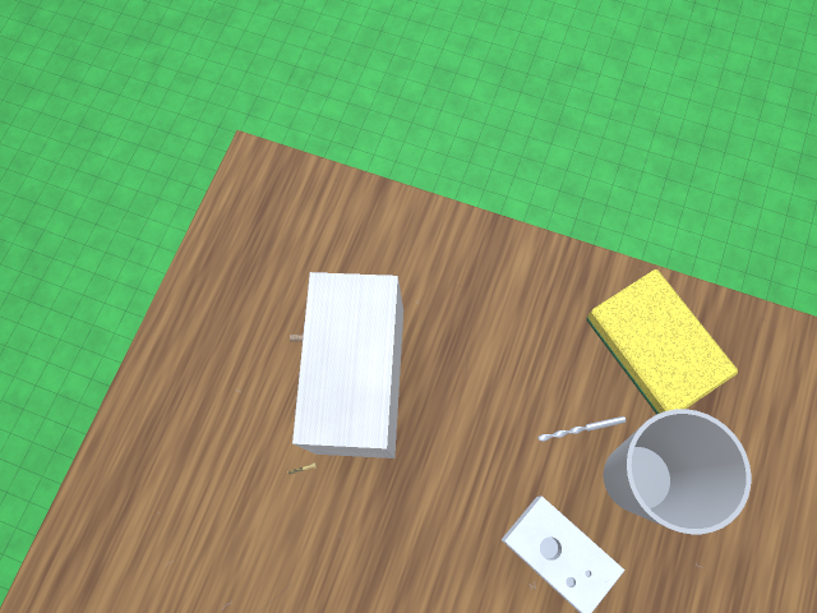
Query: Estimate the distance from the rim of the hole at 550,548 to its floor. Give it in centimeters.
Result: 1.7 centimeters
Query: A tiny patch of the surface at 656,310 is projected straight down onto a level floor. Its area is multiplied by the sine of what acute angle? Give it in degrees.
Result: 90°
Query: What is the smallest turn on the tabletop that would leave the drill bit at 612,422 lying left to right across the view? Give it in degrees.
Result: 12°
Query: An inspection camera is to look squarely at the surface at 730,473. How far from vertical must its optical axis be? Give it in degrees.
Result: 84°
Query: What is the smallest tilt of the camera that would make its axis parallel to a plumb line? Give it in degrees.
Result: 17°
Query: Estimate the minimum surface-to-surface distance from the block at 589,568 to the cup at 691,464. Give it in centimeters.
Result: 3.4 centimeters
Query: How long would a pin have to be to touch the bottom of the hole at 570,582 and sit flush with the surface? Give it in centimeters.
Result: 0.7 centimeters
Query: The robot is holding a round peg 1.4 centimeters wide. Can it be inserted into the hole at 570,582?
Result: no
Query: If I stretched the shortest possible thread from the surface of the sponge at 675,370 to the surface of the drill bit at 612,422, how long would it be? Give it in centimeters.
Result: 2.3 centimeters
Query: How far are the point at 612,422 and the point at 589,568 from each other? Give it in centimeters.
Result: 11.3 centimeters
